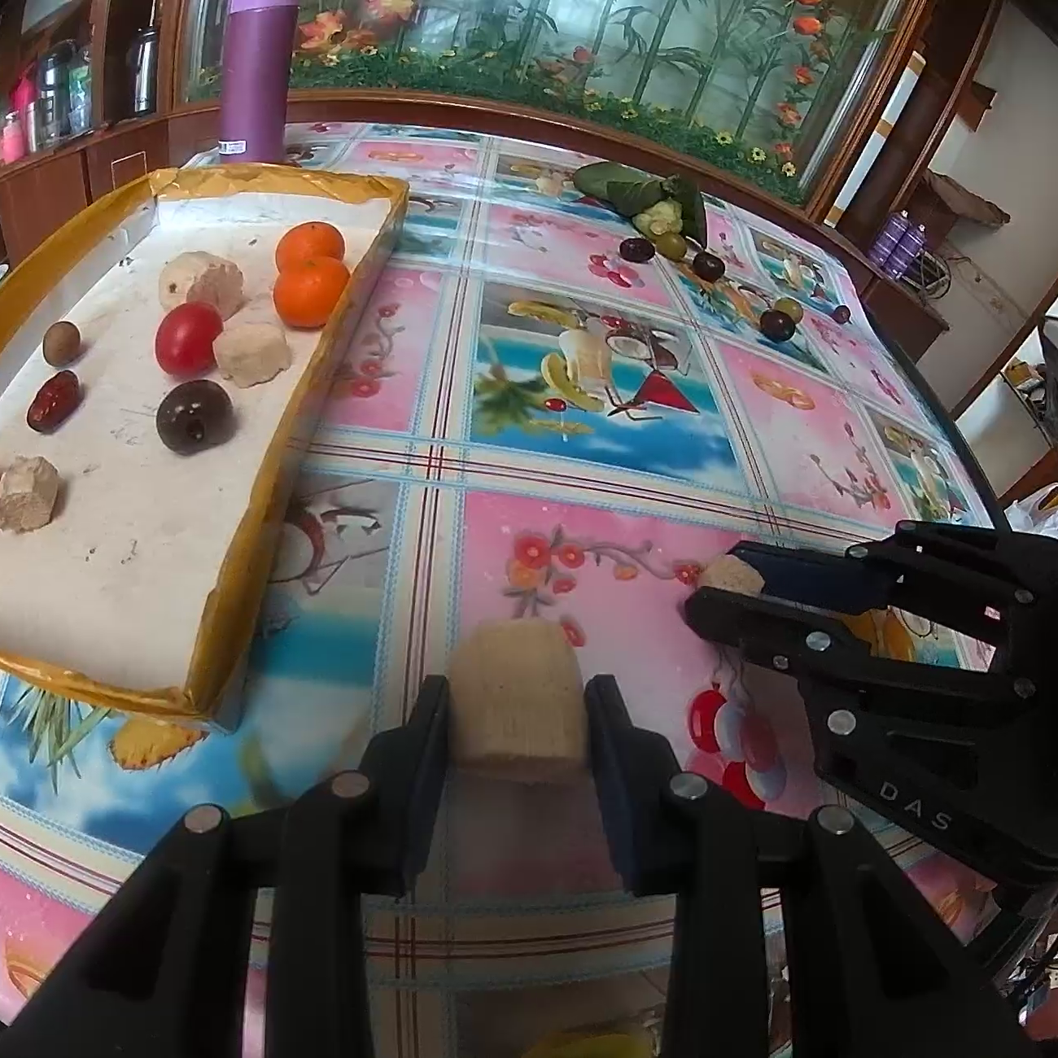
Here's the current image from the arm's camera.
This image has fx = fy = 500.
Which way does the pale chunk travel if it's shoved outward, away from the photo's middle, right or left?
right
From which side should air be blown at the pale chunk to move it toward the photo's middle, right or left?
right
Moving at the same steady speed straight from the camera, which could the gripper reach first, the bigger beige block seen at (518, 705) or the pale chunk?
the bigger beige block
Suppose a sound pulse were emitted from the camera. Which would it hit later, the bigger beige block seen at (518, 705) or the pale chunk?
the pale chunk
